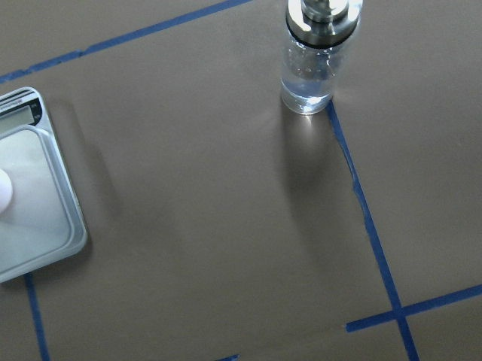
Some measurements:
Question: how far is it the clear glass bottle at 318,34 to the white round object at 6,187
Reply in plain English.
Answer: Straight-line distance, the clear glass bottle at 318,34 to the white round object at 6,187: 35.3 cm.

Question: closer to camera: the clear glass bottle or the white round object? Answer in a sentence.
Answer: In the depth comparison of the clear glass bottle and the white round object, the closer one is the clear glass bottle.

